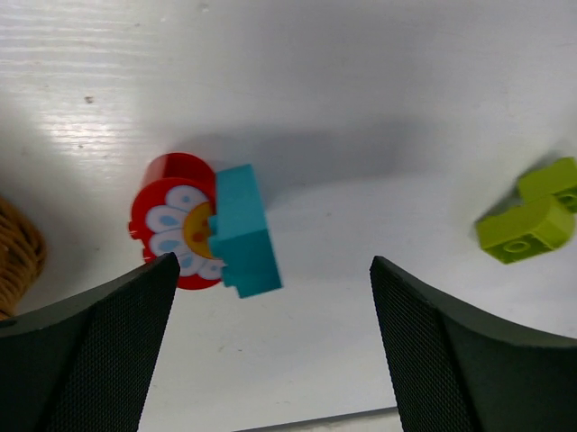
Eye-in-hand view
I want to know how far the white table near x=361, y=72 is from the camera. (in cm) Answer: 17.1 cm.
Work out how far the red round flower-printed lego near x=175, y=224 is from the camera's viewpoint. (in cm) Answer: 15.8 cm.
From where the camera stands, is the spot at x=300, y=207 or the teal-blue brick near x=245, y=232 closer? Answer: The teal-blue brick near x=245, y=232.
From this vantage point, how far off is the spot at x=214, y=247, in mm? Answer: 134 mm.
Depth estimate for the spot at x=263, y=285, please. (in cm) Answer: 14.5 cm.
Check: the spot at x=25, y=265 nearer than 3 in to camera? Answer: No.
